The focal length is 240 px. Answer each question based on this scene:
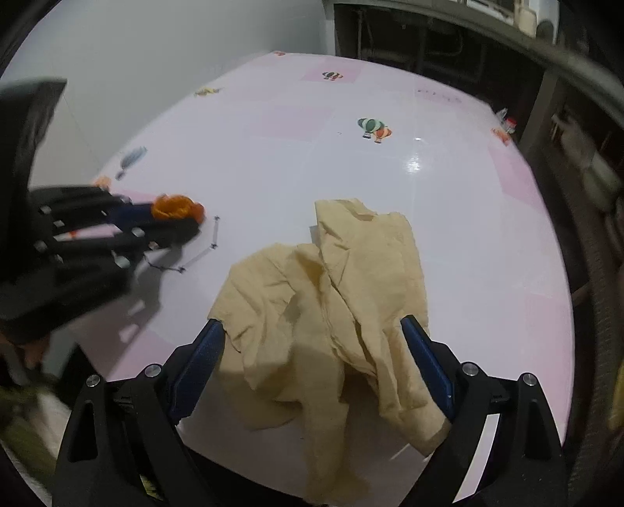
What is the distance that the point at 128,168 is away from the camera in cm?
22.3

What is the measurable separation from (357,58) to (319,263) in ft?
5.373

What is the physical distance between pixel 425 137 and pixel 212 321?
0.861ft

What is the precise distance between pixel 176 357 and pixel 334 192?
14.8 centimetres

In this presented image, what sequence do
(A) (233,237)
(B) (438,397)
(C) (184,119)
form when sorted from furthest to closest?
(C) (184,119) > (A) (233,237) > (B) (438,397)

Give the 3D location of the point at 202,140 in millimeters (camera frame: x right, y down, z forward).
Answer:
(-122, -133, 231)

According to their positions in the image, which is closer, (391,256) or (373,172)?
(391,256)

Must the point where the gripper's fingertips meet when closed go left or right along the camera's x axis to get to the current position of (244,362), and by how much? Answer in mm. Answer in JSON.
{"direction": "left", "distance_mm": 31}

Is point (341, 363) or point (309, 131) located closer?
point (341, 363)

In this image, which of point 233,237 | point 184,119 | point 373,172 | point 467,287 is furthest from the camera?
point 184,119

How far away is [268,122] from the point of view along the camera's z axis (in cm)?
24.0

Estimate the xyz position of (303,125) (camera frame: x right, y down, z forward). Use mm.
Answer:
(-7, -142, 231)

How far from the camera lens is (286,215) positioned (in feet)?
0.537

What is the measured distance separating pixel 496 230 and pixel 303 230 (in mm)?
154

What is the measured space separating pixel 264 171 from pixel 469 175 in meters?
0.191

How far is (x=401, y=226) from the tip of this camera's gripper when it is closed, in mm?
78

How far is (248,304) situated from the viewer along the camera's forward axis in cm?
12.0

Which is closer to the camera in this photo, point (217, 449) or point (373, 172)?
point (217, 449)

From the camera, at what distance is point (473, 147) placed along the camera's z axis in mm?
211

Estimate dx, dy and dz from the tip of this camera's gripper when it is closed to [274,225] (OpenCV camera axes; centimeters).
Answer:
(-2.5, -5.8, 3.0)

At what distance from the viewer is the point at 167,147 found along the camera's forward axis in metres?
0.235

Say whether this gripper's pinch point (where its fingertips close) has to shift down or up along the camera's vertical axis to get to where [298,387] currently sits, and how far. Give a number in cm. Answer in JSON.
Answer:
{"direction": "down", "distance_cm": 2.0}

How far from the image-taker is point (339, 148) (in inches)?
8.04

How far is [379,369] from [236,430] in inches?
3.06

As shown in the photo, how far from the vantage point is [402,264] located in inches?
4.56

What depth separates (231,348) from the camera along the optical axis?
0.106m

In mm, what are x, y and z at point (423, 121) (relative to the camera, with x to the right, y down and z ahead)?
(140, -167, 238)
